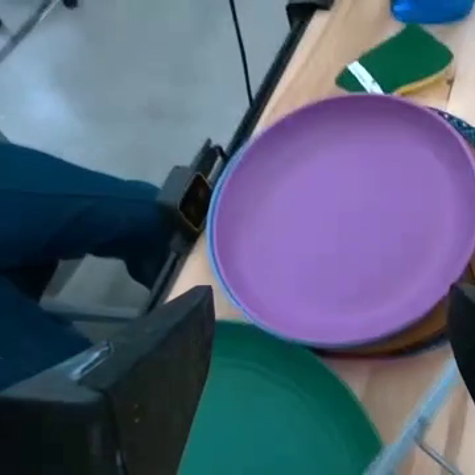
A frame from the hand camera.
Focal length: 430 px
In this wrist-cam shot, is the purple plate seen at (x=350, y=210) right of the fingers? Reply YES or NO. YES.
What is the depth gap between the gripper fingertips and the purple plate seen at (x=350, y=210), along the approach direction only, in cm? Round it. 22 cm.
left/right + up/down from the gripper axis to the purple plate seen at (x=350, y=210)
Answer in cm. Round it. 3 cm right, 4 cm down.
